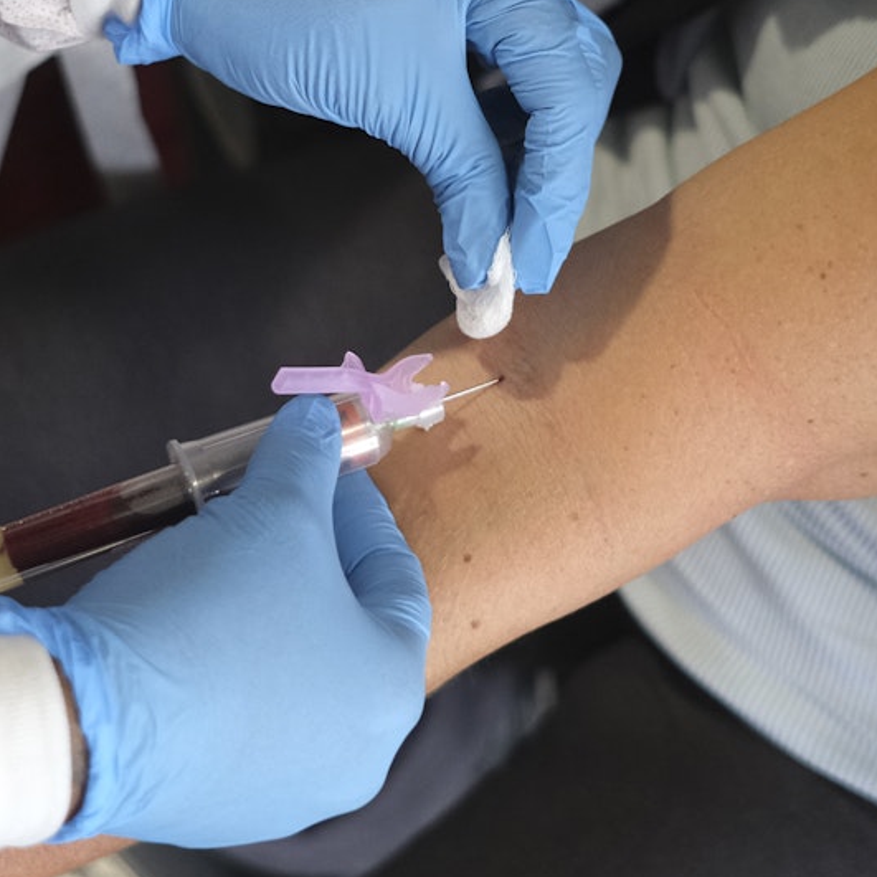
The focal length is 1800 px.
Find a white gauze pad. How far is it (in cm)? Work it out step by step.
Position in the image: (486, 296)
Edge pixels: (473, 336), (507, 232)
Size in the image = √((507 - 473)² + (336 - 232)²) = 109 px
Physical size ≈ 3.1 cm
Distance from the camera = focal length · physical size / size in the image = 1800 · 3.1 / 109 = 51.2 cm
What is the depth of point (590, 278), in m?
0.537
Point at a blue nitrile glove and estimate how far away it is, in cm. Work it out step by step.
Position in the image: (243, 654)
Edge pixels: (65, 839), (379, 493)
Size in the image = √((379 - 65)² + (839 - 493)²) = 467 px
Physical size ≈ 12.1 cm
Distance from the camera = focal length · physical size / size in the image = 1800 · 12.1 / 467 = 46.6 cm
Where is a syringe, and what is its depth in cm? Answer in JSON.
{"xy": [152, 501], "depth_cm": 50.7}
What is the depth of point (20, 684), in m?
0.417
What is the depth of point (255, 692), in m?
0.460
